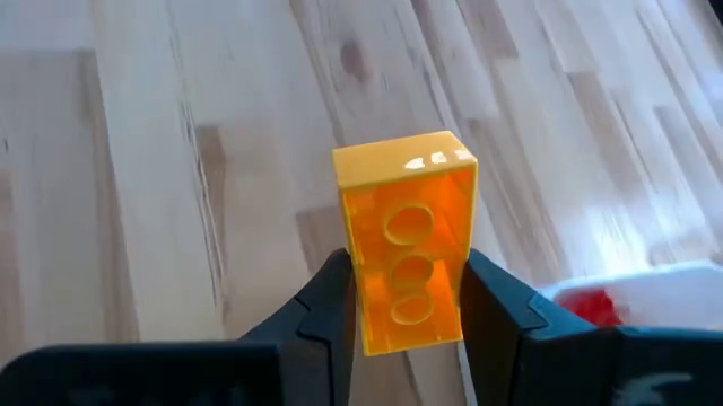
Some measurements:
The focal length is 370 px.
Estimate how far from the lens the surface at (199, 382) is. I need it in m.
Around 0.037 m.

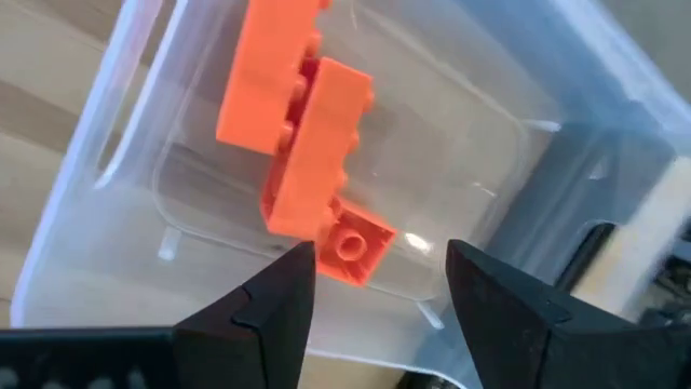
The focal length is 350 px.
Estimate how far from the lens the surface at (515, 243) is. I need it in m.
Around 0.212 m.

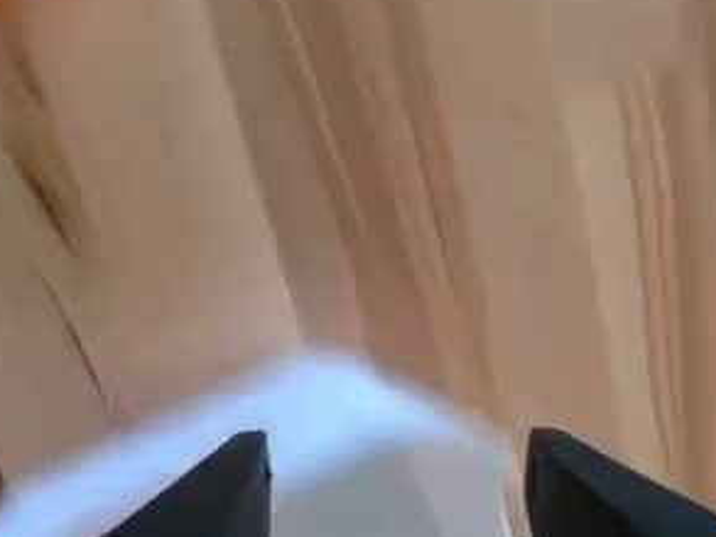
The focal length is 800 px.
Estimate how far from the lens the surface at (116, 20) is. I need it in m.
Around 0.194 m.

